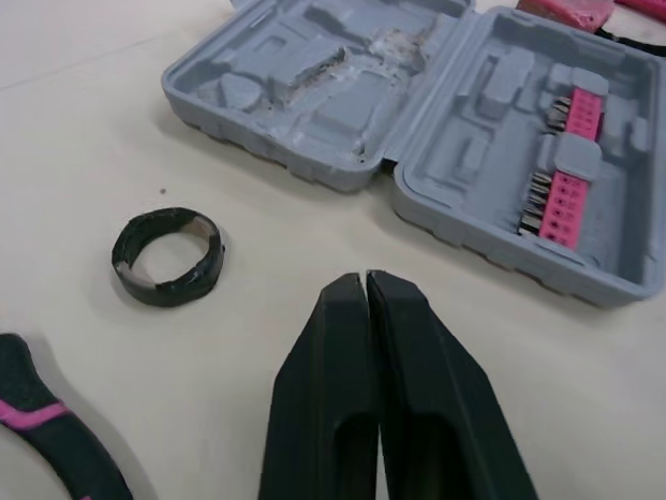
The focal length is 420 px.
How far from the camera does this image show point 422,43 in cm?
27.8

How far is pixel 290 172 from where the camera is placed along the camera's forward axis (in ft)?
0.69

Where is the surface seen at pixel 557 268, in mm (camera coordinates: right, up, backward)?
(92, -8, -171)

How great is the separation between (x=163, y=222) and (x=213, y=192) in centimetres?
2.9

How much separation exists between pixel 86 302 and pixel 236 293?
5.9cm

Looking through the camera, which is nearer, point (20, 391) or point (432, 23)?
point (20, 391)

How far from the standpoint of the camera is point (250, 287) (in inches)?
6.85

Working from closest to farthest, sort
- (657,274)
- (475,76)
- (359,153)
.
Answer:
1. (657,274)
2. (359,153)
3. (475,76)

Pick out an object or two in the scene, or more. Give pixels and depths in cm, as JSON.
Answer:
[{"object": "black tape roll", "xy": [165, 256], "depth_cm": 18.0}]

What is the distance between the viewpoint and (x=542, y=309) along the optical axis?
0.571 feet

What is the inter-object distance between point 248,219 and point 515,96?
0.17 m

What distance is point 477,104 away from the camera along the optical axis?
229 millimetres

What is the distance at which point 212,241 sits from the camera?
17.4 centimetres

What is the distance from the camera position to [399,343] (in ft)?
0.22

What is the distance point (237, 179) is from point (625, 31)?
12.42 inches

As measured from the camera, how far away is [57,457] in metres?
0.13

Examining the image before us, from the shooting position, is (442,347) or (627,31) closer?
(442,347)

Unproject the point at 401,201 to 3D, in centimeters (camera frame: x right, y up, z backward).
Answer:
(3.0, 2.2, -18.6)
